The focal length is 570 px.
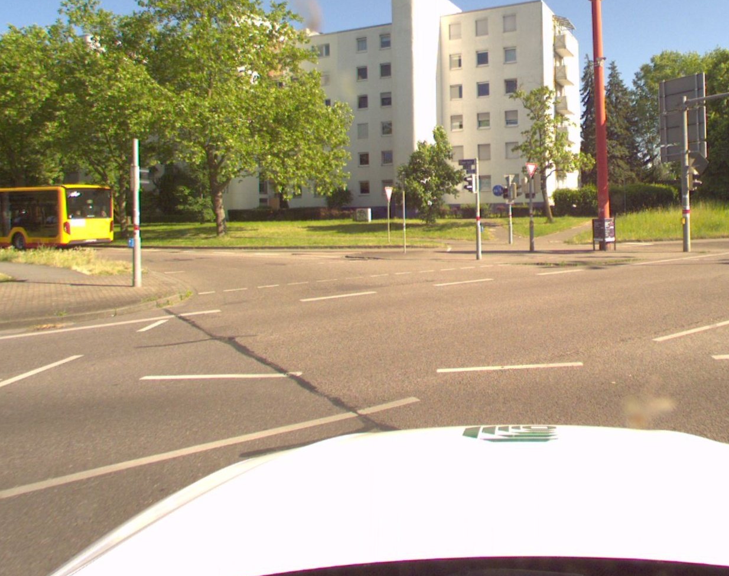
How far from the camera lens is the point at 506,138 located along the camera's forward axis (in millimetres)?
47596

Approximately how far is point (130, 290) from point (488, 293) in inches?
336

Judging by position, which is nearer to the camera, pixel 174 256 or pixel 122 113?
pixel 174 256

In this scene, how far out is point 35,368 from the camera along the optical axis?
7.75 meters

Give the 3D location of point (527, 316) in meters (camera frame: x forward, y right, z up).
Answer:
(8.51, 2.50, -0.45)

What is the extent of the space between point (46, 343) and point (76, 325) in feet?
5.12

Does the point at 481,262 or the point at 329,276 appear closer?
the point at 329,276

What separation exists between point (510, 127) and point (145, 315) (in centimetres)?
4185

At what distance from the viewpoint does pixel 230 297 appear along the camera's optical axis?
13.2 metres

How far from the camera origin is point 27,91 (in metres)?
34.4

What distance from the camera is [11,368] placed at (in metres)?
7.90

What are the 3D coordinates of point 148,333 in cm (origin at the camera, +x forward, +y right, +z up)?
(962, -300, -59)

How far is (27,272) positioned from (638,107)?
69.5 m

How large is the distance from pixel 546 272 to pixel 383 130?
42759mm

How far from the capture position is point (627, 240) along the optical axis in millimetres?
26915

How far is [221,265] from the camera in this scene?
69.2 feet

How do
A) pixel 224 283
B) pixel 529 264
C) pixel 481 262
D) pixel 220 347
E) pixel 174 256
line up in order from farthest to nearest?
1. pixel 174 256
2. pixel 481 262
3. pixel 529 264
4. pixel 224 283
5. pixel 220 347

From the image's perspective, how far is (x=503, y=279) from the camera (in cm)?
1335

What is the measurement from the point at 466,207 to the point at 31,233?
27.2m

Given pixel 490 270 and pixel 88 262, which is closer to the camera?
pixel 490 270

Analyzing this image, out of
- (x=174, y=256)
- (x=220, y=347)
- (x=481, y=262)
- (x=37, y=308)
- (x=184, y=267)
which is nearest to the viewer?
(x=220, y=347)

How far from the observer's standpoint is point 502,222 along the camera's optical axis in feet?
128

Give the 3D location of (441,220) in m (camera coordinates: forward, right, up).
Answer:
(43.10, 5.99, 5.04)
